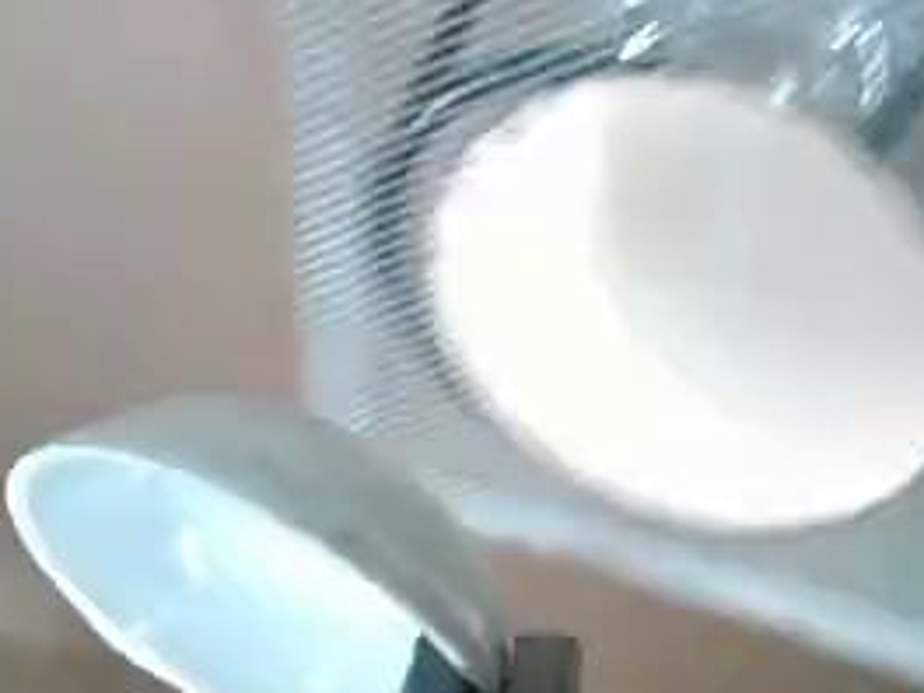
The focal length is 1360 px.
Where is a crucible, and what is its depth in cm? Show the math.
Location: (698, 295)
Edges: (513, 116), (891, 494)
Apparent size = √((891 - 513)² + (494 - 116)²) = 535 px
Real size ≈ 8.2 cm
Distance = focal length × real size / apparent size = 1360 × 8.2 / 535 = 20.8 cm
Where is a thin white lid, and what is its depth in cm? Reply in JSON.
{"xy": [243, 568], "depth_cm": 16.7}
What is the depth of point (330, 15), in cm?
19.1
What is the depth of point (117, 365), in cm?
46.7
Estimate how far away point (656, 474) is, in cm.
22.5
